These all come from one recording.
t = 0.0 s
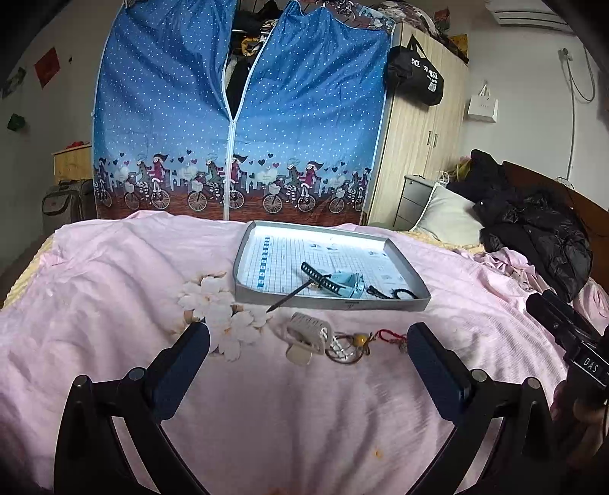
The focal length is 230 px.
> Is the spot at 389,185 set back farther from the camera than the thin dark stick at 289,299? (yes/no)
Yes
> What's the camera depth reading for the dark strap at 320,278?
~37.7 cm
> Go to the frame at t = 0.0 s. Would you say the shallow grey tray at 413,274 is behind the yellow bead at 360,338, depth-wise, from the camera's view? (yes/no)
Yes
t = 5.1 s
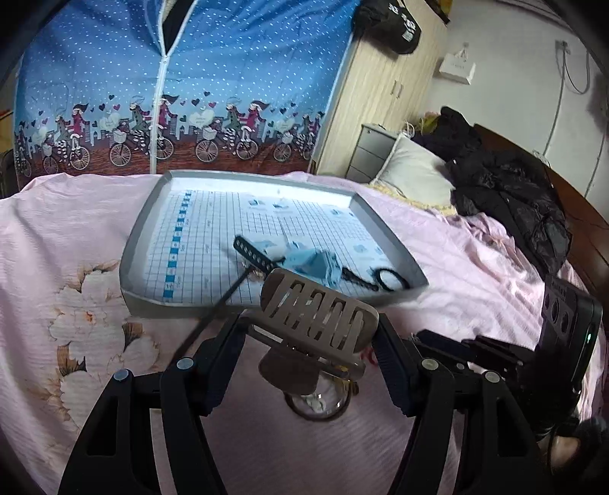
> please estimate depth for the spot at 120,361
~12.5 cm
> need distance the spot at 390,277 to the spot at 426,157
~76.4 cm
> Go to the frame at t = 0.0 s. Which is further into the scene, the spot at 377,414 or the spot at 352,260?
The spot at 352,260
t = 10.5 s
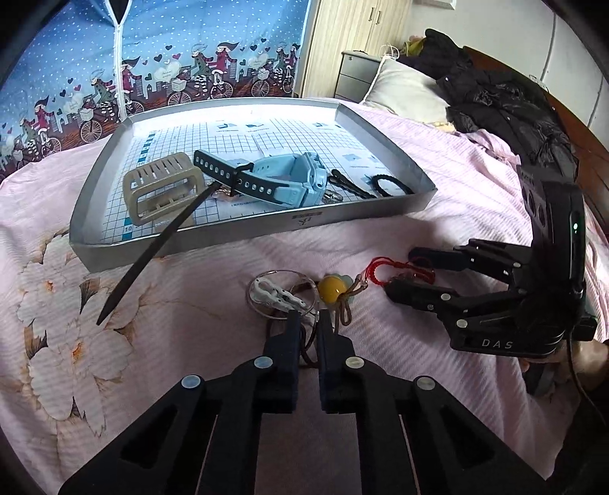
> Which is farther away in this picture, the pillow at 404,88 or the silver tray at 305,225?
The pillow
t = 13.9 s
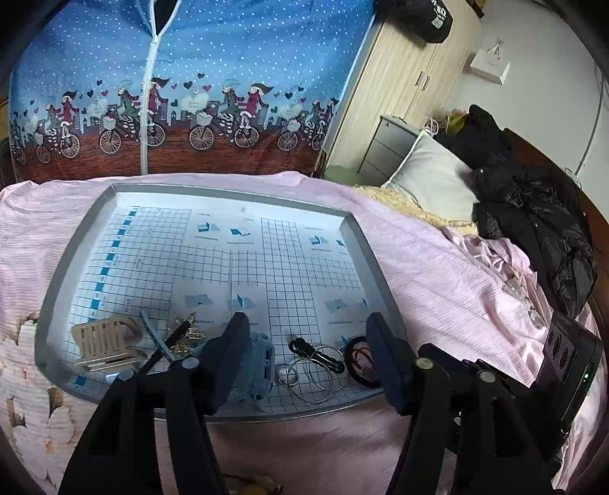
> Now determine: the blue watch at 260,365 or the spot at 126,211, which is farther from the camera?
The spot at 126,211
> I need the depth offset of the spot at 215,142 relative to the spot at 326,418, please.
~58.4 cm
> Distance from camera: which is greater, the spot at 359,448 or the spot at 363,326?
The spot at 363,326
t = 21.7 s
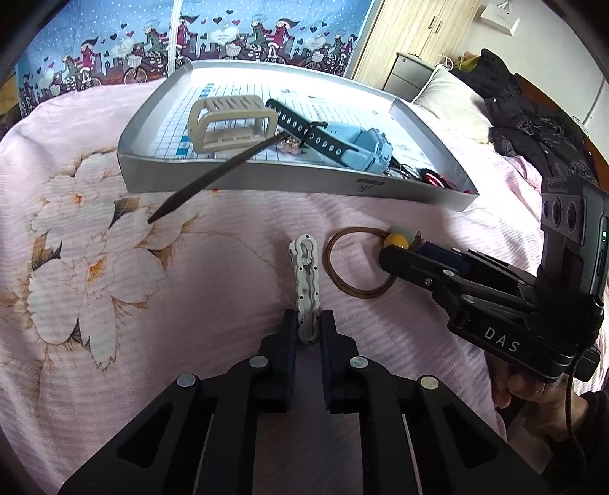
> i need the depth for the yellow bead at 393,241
~15.2 cm
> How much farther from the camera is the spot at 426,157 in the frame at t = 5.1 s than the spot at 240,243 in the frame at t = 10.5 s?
65.0 cm
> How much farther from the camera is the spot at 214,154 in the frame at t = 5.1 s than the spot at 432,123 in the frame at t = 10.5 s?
23.2 cm
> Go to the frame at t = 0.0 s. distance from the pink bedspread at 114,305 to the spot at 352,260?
~46.5 cm
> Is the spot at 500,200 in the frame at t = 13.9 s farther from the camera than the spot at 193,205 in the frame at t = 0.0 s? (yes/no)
No
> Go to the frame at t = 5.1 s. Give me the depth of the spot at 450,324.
~26.9 cm
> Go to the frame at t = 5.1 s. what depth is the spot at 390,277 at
~32.1 cm
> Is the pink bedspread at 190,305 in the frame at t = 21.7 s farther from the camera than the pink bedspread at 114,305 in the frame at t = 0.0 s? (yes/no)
No
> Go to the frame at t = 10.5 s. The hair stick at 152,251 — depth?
~10.4 cm
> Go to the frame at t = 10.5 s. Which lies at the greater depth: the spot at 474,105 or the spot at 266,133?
The spot at 474,105
